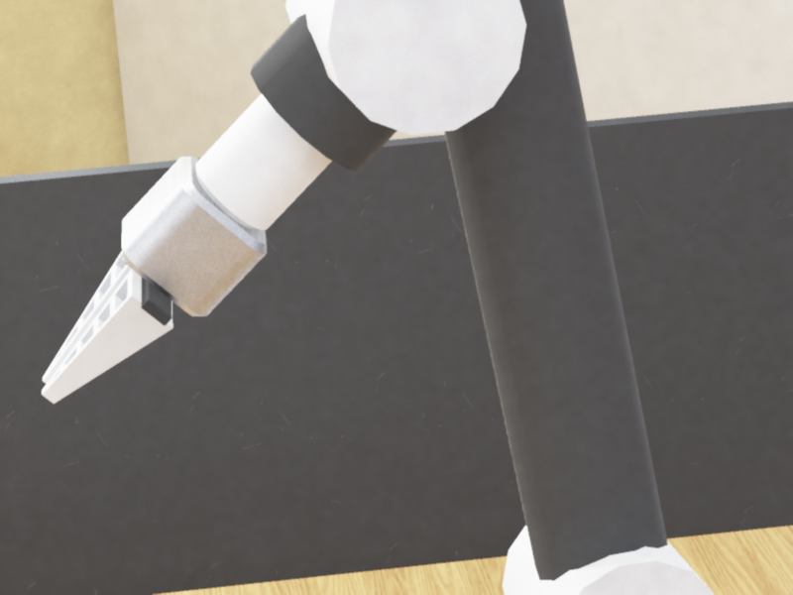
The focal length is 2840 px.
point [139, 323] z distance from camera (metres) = 1.39
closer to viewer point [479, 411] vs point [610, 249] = point [610, 249]
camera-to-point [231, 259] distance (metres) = 1.39
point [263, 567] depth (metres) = 2.24
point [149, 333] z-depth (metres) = 1.40
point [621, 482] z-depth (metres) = 1.49
